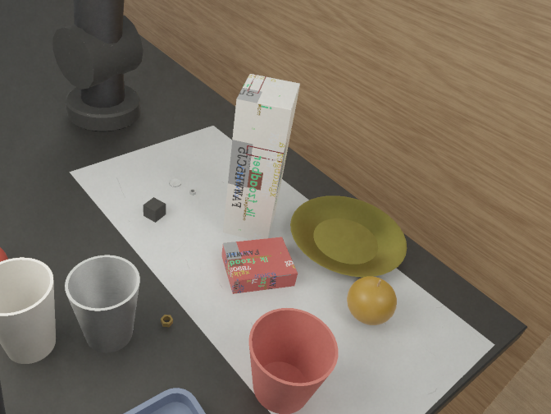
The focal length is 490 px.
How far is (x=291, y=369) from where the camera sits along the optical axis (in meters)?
0.56

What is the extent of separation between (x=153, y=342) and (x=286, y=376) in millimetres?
157

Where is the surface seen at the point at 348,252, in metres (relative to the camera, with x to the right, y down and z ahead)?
(0.104, 0.066, 0.715)

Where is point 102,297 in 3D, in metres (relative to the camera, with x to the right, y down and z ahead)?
(-0.200, 0.105, 0.555)

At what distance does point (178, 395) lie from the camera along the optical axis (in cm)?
49.8

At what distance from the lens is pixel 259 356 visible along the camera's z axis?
0.53 meters

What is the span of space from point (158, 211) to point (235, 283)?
0.564 feet

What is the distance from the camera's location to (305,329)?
53.1 centimetres

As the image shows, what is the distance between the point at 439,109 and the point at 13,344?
0.83 metres

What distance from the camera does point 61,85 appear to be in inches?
38.27

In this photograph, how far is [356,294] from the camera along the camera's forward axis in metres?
0.60

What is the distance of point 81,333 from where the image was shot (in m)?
0.55

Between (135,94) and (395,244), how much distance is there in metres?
0.55

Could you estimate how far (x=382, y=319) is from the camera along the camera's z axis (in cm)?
59.9

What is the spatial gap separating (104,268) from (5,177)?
1.078 feet

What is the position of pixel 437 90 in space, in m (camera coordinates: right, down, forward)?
(0.308, -0.221, 0.959)

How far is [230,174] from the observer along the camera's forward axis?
0.65 metres
